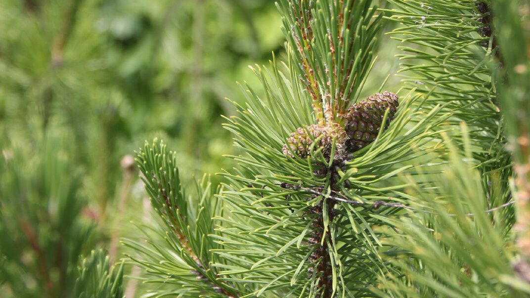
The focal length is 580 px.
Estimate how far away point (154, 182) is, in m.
0.276
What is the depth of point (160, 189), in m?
0.277
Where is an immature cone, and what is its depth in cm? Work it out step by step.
Location: (369, 118)
Endpoints: (350, 149), (392, 92)
Apparent size = sqrt((392 - 350)^2 + (149 - 92)^2) = 71 px
Physical size: about 3.2 cm
Depth = focal length * physical size / apparent size = 580 * 3.2 / 71 = 26.1 cm
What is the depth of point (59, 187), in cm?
22.5
